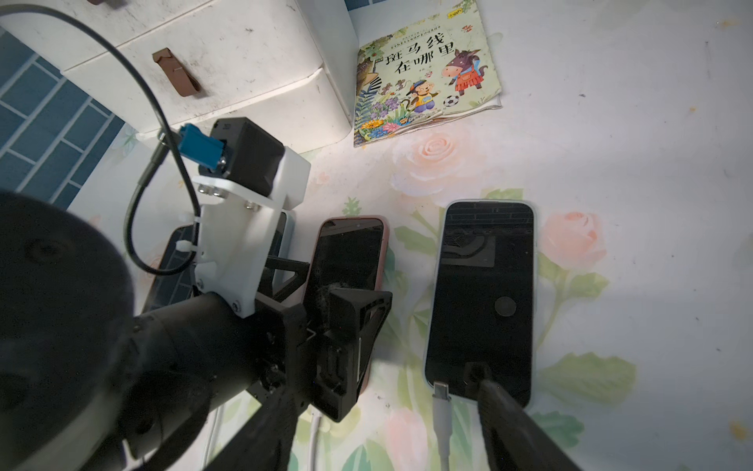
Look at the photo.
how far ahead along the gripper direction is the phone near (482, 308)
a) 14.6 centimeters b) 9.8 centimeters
b) 9.8 centimeters
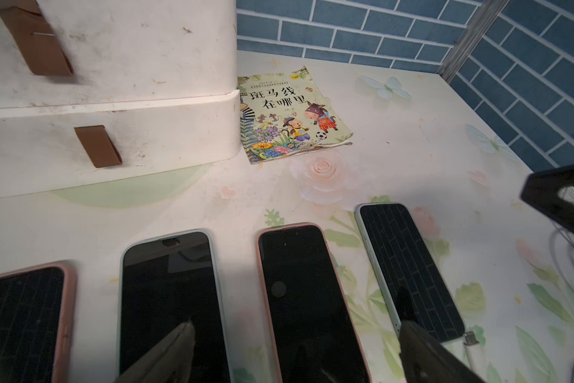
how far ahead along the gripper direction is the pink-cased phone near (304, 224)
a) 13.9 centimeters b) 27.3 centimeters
a) 13.9 centimeters
